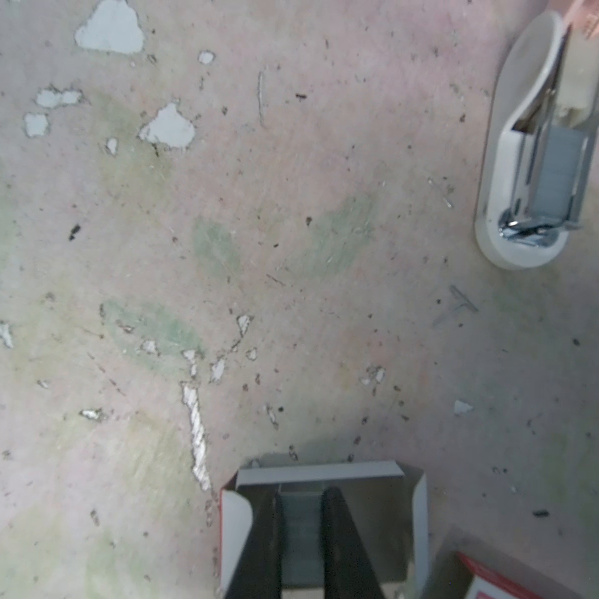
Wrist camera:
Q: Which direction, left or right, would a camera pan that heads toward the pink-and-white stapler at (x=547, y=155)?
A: Right
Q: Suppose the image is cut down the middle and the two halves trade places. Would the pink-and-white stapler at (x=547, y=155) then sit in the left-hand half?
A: Yes
